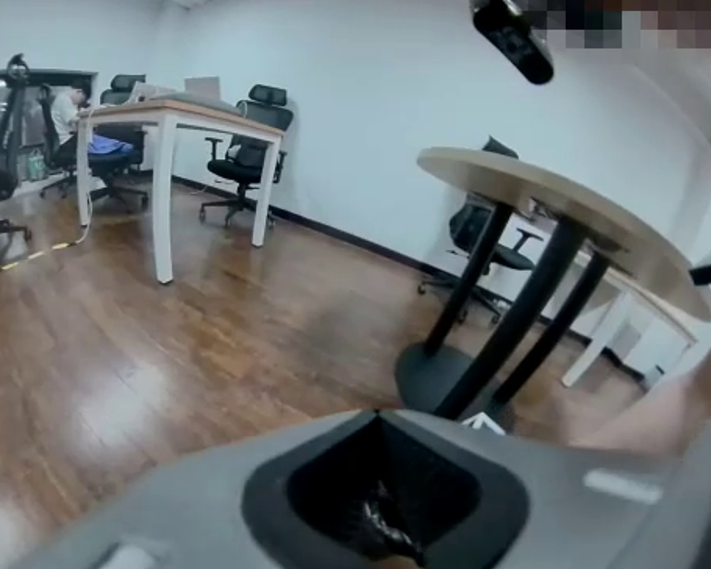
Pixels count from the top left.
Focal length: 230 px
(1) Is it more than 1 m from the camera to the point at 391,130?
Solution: Yes.
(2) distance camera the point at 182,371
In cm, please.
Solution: 57.6 cm from the camera.
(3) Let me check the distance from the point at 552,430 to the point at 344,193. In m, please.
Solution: Close to 2.022 m.
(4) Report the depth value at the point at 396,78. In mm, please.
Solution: Maybe 1423 mm.
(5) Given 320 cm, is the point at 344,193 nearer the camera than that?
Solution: Yes.
